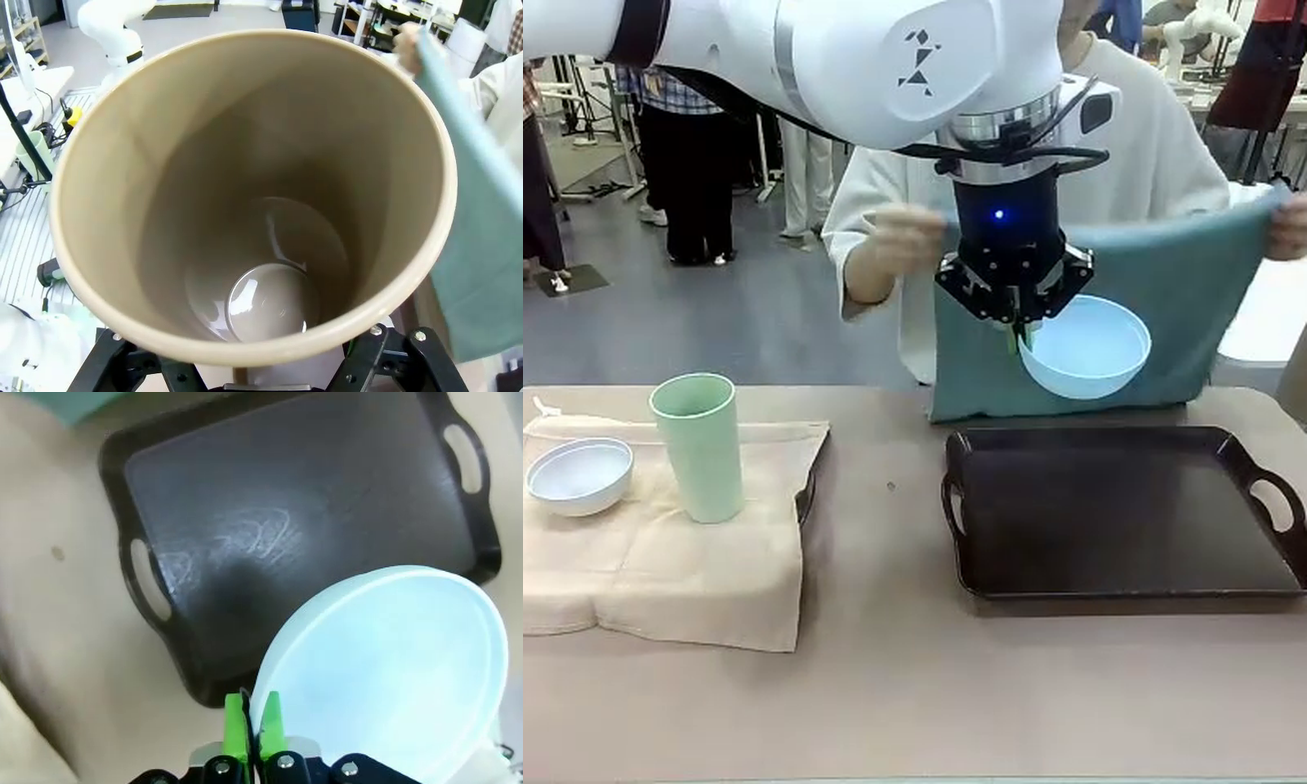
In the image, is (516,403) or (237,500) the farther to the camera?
(516,403)

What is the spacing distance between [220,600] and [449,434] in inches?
12.65

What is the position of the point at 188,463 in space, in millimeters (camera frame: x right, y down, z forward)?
(-73, -127, 407)

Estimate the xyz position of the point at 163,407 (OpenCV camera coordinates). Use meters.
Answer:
(-0.099, -0.186, 0.392)

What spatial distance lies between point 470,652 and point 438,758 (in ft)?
0.176

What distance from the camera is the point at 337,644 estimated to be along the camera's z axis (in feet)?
0.491

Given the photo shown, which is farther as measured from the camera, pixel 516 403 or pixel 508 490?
pixel 516 403

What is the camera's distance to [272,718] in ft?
0.399

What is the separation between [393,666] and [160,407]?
1.160 feet

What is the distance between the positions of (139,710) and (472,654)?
13.72 inches

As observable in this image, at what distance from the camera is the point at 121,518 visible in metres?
0.393

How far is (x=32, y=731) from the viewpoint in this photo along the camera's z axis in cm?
36.8

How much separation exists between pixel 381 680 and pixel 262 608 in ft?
0.919

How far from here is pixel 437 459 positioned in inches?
17.06

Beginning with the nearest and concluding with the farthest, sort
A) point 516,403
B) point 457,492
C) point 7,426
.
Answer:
point 7,426, point 457,492, point 516,403

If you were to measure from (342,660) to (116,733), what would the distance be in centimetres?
33.9

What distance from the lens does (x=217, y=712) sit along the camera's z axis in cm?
43.7

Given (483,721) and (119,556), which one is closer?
(483,721)

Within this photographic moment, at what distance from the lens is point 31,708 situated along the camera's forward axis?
14.95 inches

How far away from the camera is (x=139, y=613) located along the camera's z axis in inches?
15.96

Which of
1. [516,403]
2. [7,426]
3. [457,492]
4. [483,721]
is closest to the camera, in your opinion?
[483,721]

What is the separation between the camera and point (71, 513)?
380mm

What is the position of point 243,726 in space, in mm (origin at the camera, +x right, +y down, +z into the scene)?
(-5, 42, 122)
